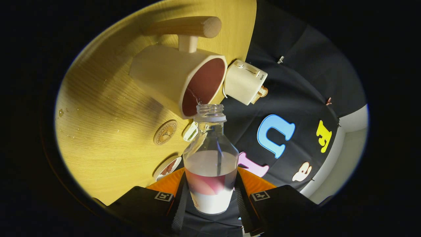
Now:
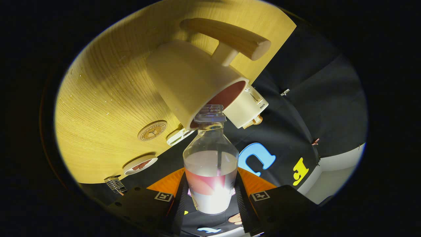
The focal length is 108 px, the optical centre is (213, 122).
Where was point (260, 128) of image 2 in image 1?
[270, 99]
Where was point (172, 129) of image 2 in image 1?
[184, 125]
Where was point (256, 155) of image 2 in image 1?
[275, 128]
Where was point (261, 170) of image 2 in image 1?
[285, 142]
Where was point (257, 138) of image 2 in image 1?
[270, 110]
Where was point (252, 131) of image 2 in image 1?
[262, 104]
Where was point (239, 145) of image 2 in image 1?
[255, 122]
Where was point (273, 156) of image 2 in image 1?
[292, 125]
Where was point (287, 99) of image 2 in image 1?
[286, 65]
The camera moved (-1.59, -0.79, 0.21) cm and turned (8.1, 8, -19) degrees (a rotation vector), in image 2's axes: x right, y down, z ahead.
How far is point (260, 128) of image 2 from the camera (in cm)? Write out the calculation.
Same point in image 1: (270, 99)
Lens distortion: too large to triangulate
Depth by eye ~ 82.7 cm
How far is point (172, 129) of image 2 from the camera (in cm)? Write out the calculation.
Same point in image 1: (184, 125)
Lens distortion: small
With the camera's turn undone = (184, 125) rotated by (-8.1, -8, 19) degrees = (165, 128)
Parallax in x = 165 - 172 = -7 px, too small to triangulate
Depth by eye ~ 32.3 cm
